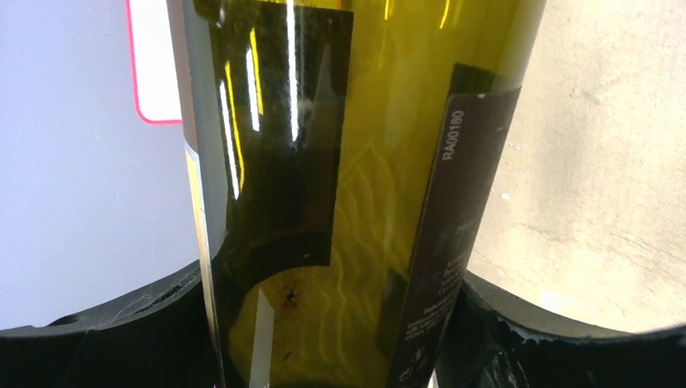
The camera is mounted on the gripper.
Prompt: Guess how far the point at (227, 317) is from the lens. I need it in centimetres.
Response: The point at (227, 317) sits about 7.5 cm away.

Prompt: Guess how far the point at (86, 301) is from the lens. I need it in centimetres.
Response: The point at (86, 301) sits about 55.3 cm away.

Prompt: Guess how far the point at (358, 18) is from the lens. I need it in centimetres.
Response: The point at (358, 18) sits about 5.1 cm away.

Prompt: Guess how far the point at (256, 60) is from the lens. I need it in centimetres.
Response: The point at (256, 60) sits about 5.3 cm away.

Prompt: Guess how far the point at (128, 309) is from the lens. I need it in centimetres.
Response: The point at (128, 309) sits about 8.1 cm away.

Prompt: Guess how far the point at (30, 82) is from the lens. I need it in centimetres.
Response: The point at (30, 82) sits about 47.7 cm away.

Prompt: In this picture, how far from the camera is the point at (287, 173)? I need it in centimetres.
Response: Its depth is about 6.1 cm.

Prompt: how far away is the point at (227, 317) from the point at (128, 309)
I need it in centimetres.
Response: Best guess: 2.6 cm.

